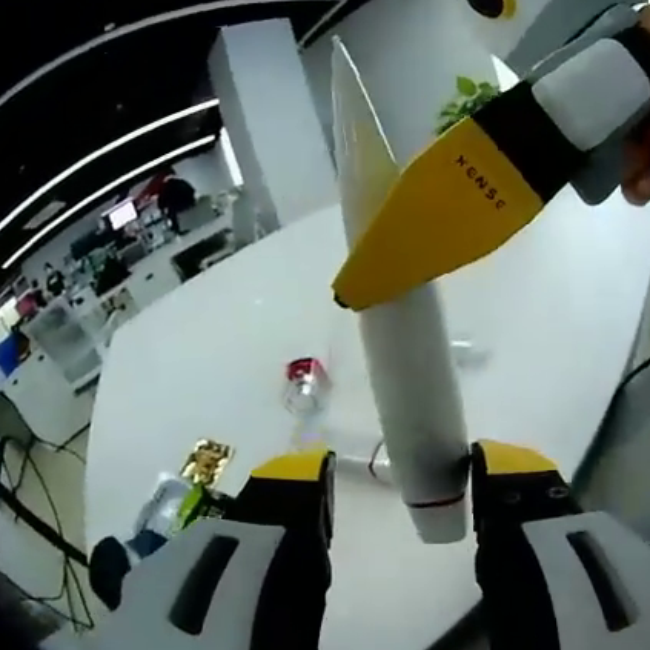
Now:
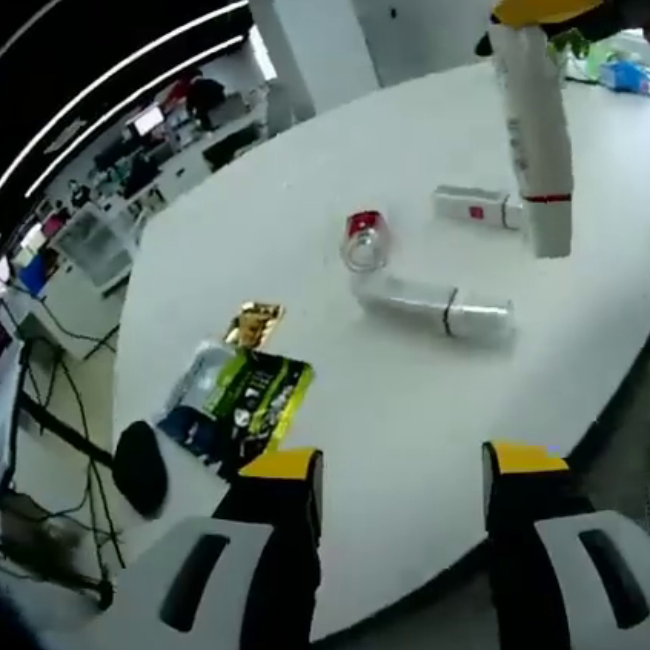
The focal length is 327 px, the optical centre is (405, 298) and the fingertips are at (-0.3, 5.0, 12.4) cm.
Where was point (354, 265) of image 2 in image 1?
[294, 409]
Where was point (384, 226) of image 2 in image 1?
[322, 372]
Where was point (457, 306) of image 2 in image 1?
[380, 460]
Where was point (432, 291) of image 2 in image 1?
[361, 440]
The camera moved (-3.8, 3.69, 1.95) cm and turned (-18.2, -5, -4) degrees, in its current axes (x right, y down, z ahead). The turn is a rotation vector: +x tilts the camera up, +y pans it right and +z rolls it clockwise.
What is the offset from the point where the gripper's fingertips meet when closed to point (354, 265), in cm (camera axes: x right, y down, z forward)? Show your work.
Same point in image 1: (294, 409)
Lens distortion: too large to triangulate
Depth ≈ 30.8 cm
Right of the camera = (x − centre x) × depth / focal length = (354 − 405) × 30.8 / 327 = -4.8 cm
Down from the camera = (y − centre y) × depth / focal length = (265 − 298) × 30.8 / 327 = -3.1 cm
Offset = (right, down, depth) − fingertips = (-4.8, -3.1, 30.8) − (-0.3, 5.0, 12.4) = (-4.5, -8.1, 18.4) cm
Would closing now pinch that exact spot? no
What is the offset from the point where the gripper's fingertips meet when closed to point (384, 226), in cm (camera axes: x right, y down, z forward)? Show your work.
Same point in image 1: (322, 372)
Lens distortion: too large to triangulate
Depth ≈ 32.1 cm
Right of the camera = (x − centre x) × depth / focal length = (384 − 405) × 32.1 / 327 = -2.1 cm
Down from the camera = (y − centre y) × depth / focal length = (226 − 298) × 32.1 / 327 = -7.1 cm
Offset = (right, down, depth) − fingertips = (-2.1, -7.1, 32.1) − (-0.3, 5.0, 12.4) = (-1.8, -12.1, 19.7) cm
Would closing now pinch that exact spot? no
